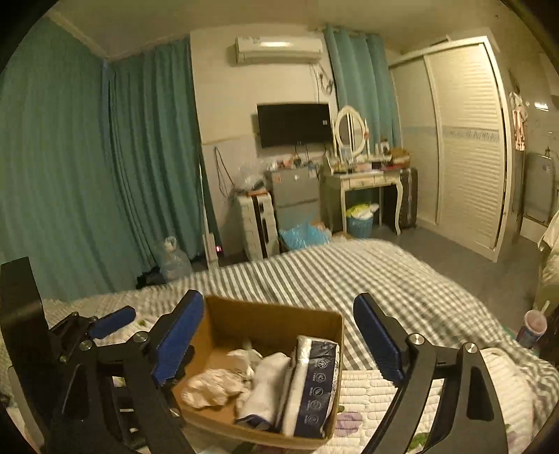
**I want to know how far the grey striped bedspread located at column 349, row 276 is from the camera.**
approximately 0.48 m

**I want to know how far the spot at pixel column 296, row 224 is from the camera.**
approximately 1.85 m

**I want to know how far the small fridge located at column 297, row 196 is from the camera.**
approximately 1.78 m

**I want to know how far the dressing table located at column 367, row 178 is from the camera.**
approximately 1.83 m

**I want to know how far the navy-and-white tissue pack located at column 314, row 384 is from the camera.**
approximately 0.18 m

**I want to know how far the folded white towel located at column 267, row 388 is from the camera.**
approximately 0.23 m

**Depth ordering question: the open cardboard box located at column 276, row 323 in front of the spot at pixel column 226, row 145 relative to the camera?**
yes

